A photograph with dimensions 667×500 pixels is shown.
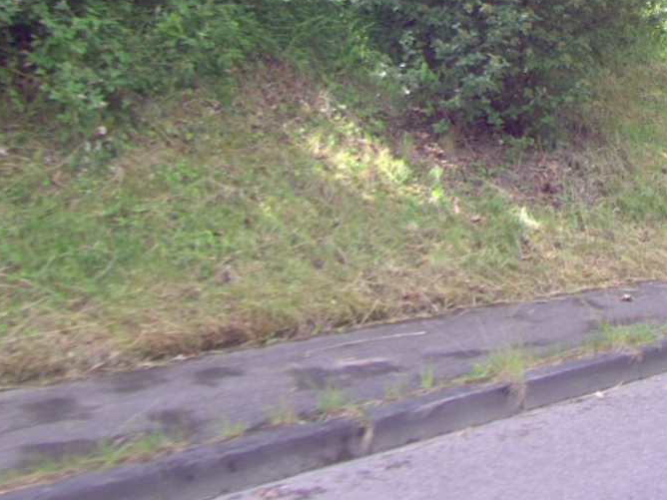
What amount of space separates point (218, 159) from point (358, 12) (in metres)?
3.89

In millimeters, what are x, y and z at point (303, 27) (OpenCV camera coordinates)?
(-318, -2285, 10464)

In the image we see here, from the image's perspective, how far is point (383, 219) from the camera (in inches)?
317

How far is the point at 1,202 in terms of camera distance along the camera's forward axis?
6.90 meters

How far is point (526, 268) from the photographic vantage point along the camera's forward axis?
7.80m

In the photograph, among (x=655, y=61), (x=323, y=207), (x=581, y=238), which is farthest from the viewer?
(x=655, y=61)

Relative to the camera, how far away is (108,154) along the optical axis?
7.81m

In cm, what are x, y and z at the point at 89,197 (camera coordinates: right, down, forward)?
(-174, -37, 724)

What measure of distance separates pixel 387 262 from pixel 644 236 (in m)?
3.19

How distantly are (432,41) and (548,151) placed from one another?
1699 mm

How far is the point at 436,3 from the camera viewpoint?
1023 centimetres

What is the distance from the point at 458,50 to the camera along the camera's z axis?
10974mm

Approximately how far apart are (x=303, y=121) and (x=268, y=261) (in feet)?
8.91

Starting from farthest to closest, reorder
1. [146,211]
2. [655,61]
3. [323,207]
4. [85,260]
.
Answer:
[655,61] → [323,207] → [146,211] → [85,260]

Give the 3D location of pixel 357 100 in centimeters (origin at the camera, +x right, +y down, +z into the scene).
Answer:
(26, -148, 1013)

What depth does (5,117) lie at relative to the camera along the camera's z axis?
7807mm

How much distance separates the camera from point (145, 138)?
27.1ft

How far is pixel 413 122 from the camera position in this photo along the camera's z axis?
10296 mm

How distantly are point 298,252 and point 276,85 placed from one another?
302 centimetres

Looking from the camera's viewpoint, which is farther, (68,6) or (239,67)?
(239,67)

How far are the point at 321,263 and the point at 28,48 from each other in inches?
112

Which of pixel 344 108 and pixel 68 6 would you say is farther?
pixel 344 108
